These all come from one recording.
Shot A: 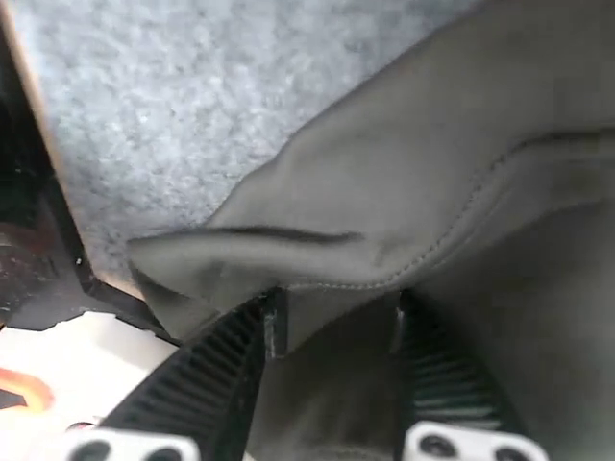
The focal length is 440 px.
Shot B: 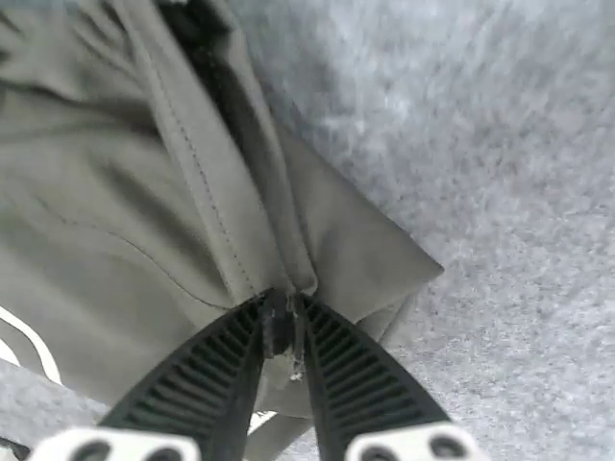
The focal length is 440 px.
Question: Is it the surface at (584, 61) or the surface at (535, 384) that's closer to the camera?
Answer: The surface at (584, 61)

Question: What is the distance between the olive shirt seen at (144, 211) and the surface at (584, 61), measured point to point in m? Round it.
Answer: 0.14 m

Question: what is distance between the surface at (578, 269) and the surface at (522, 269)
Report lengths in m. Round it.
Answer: 0.02 m

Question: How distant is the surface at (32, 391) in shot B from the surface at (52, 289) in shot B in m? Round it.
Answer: 0.09 m

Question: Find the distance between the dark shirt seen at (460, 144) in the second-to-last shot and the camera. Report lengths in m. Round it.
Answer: 0.10 m

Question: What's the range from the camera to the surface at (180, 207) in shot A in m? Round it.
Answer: 0.13 m

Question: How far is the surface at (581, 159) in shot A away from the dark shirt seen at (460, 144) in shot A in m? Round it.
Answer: 0.03 m

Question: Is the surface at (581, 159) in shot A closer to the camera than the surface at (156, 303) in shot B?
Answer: Yep

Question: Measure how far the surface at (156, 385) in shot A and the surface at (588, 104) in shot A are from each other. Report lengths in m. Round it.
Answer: 0.11 m

